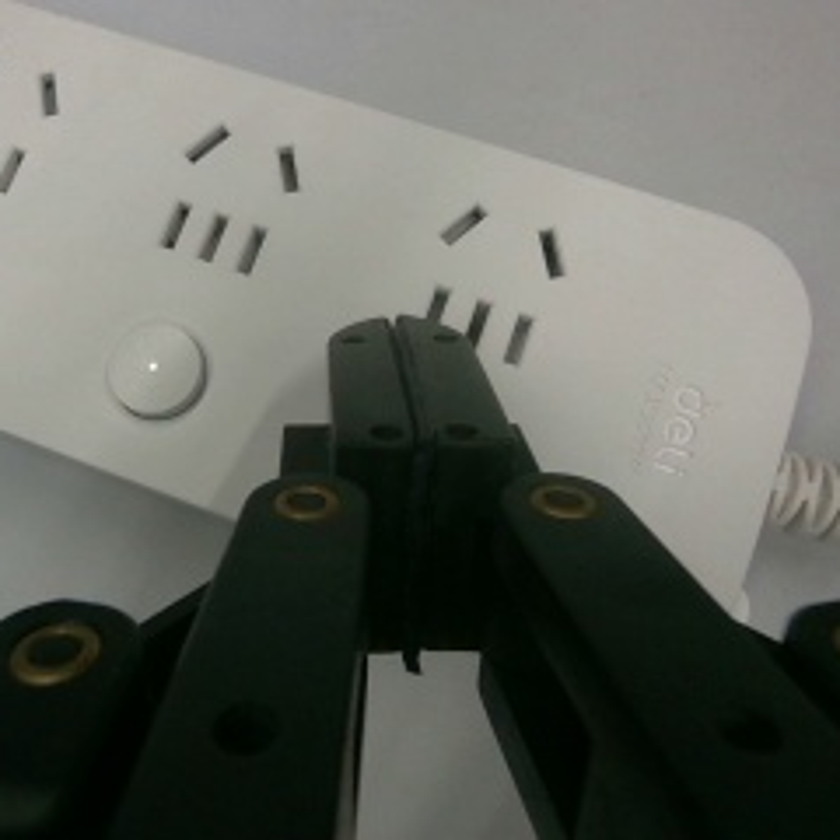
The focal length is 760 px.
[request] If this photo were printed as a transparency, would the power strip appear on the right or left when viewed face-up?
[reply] left
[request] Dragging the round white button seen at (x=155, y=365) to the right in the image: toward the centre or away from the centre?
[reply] toward the centre
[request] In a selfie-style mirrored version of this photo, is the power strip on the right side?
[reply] yes
